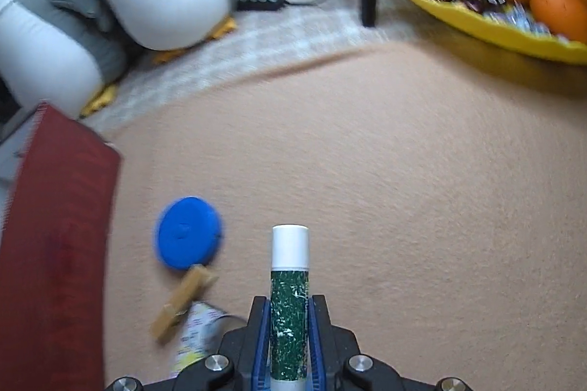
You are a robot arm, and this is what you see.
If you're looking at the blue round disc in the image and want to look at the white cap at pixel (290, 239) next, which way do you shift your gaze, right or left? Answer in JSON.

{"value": "right"}

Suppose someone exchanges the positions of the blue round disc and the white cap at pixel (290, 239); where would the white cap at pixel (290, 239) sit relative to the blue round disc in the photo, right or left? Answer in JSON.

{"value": "left"}

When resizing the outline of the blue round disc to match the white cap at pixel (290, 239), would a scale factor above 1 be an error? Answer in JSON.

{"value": "yes"}

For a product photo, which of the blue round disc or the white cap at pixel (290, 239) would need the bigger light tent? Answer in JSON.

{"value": "the blue round disc"}

